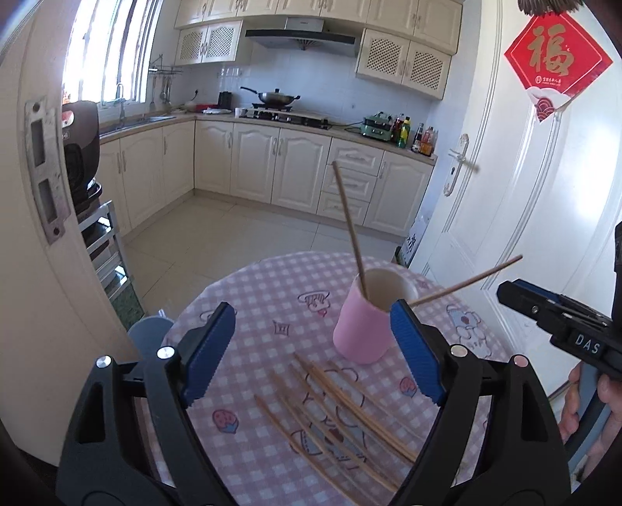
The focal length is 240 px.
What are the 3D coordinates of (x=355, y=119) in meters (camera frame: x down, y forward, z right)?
(-1.116, 2.009, 0.391)

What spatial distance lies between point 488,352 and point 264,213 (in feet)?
6.207

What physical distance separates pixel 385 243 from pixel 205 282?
54.70 inches

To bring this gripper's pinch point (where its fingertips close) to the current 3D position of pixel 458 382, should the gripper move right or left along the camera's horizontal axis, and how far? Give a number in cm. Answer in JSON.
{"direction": "right", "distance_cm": 4.7}

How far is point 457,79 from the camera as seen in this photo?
1.236 m

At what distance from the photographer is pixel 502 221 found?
0.497m

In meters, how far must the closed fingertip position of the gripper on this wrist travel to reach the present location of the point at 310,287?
0.264

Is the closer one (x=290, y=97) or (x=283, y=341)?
(x=283, y=341)

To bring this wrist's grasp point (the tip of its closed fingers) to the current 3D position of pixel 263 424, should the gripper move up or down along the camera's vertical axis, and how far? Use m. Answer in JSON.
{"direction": "down", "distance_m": 0.161}

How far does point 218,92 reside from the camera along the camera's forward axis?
6.662ft

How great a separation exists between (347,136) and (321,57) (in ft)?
3.087

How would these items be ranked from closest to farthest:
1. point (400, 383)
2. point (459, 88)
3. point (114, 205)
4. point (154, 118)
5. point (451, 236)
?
point (400, 383), point (451, 236), point (114, 205), point (459, 88), point (154, 118)

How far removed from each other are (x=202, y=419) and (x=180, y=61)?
275.7 cm

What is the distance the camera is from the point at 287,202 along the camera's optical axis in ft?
6.525

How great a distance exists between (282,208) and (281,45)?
60.27 inches

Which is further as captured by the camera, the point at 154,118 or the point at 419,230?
the point at 154,118

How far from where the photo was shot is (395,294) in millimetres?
287

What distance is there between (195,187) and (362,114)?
5.596ft

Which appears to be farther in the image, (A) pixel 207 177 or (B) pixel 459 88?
(A) pixel 207 177

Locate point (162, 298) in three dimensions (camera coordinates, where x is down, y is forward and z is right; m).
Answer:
(0.310, 1.068, -0.802)

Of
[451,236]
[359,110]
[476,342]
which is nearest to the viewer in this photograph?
[476,342]

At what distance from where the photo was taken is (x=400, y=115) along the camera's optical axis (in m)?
1.899

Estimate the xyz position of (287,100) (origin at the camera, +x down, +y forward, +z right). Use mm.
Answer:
(-1173, 1772, -224)

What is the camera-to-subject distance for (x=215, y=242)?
155.7 centimetres

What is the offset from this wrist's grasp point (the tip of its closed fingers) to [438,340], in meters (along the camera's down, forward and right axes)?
(0.005, -0.052, 0.049)

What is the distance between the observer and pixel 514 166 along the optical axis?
0.451 m

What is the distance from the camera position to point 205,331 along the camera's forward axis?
3.31 inches
